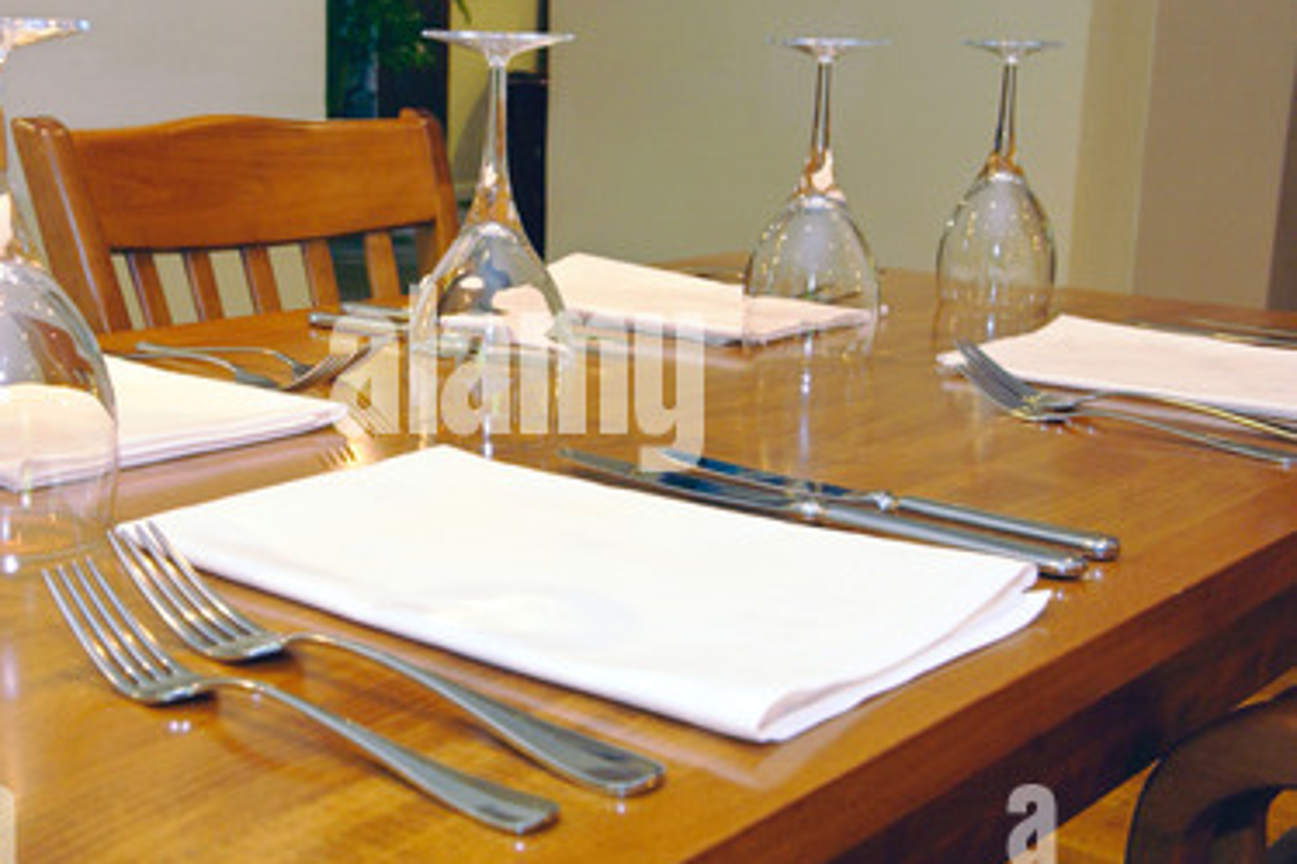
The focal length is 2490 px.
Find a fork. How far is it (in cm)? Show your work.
Position in the image: (265, 643)
Opposite edges: (112, 539), (660, 782)
Size in pixels = sqrt((660 - 112)^2 + (782 - 539)^2) = 599 px
True size ≈ 19.9 cm
Distance = focal length * true size / size in pixels = 2490 * 19.9 / 599 = 82.7 cm
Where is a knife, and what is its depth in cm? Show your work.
Position in the image: (827, 511)
Opposite edges: (563, 456), (1083, 567)
Size in pixels = sqrt((1083 - 563)^2 + (567 - 456)^2) = 532 px
True size ≈ 19.6 cm
Distance = focal length * true size / size in pixels = 2490 * 19.6 / 532 = 91.7 cm
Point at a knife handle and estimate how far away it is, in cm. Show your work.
Position in the image: (955, 539)
Opposite edges: (816, 511), (1083, 567)
Size in pixels = sqrt((1083 - 816)^2 + (567 - 511)^2) = 273 px
True size ≈ 10.0 cm
Distance = focal length * true size / size in pixels = 2490 * 10.0 / 273 = 91.2 cm
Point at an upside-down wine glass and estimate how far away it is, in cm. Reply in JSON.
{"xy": [1, 369], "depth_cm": 92.0}
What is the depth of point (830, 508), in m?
0.989
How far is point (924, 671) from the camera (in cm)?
80.8
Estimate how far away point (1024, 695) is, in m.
0.809
